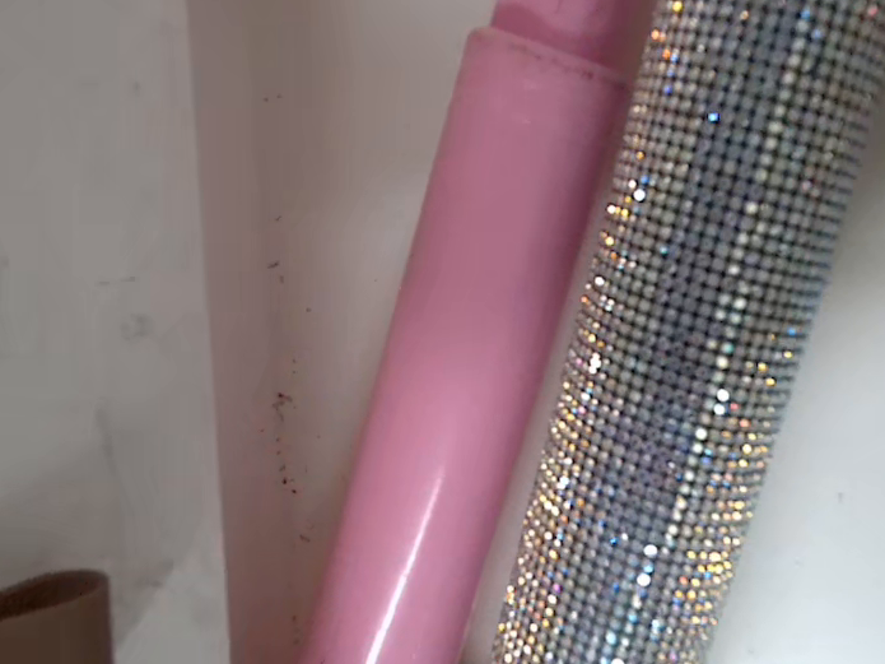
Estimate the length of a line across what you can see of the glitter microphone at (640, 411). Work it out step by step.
Actual span ≈ 3.5 cm
Endpoints: (561, 389), (769, 448)
Span in pixels = √((769 - 561)² + (448 - 389)²) = 216 px
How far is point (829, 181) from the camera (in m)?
0.131
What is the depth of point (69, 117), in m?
0.115
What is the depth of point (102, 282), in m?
0.120
